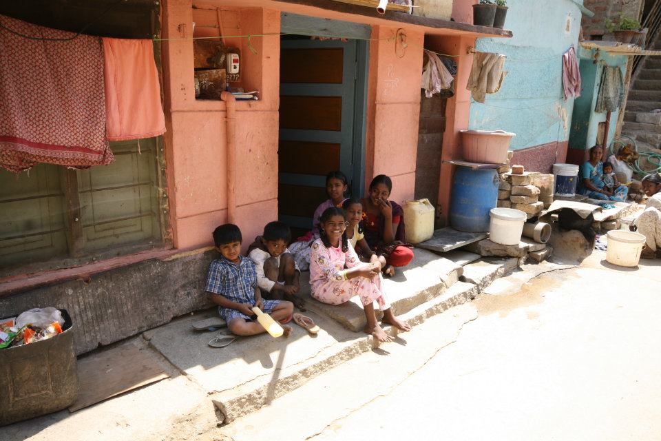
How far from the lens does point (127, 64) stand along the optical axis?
13.5ft

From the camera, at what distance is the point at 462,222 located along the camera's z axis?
25.4 ft

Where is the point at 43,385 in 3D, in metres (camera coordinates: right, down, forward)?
(-1.80, 1.03, 3.39)

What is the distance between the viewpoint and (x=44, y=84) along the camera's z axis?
3.71m

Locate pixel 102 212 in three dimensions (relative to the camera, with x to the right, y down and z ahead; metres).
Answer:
(-1.85, -0.06, 4.40)

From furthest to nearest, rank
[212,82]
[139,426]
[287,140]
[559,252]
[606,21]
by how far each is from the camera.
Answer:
1. [606,21]
2. [559,252]
3. [287,140]
4. [212,82]
5. [139,426]

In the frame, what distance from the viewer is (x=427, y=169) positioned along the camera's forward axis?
25.8 feet

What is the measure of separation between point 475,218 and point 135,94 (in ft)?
16.5

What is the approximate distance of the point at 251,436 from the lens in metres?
3.68

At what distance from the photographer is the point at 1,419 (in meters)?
3.30

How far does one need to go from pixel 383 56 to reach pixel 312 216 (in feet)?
7.04

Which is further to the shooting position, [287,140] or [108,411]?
[287,140]

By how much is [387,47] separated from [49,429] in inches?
204

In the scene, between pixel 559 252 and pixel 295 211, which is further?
pixel 559 252

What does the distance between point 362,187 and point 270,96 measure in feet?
6.22

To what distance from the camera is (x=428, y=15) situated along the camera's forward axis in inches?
272

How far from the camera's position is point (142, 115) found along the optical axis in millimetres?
4234

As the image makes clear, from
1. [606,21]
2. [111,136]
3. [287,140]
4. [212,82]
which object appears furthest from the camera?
[606,21]

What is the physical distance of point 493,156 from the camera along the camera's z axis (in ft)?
24.5

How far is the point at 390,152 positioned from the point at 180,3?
11.0ft

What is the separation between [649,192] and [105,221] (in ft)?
40.8

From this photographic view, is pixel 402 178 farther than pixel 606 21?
No

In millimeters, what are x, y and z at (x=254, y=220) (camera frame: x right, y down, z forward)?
(-759, 3, 5402)
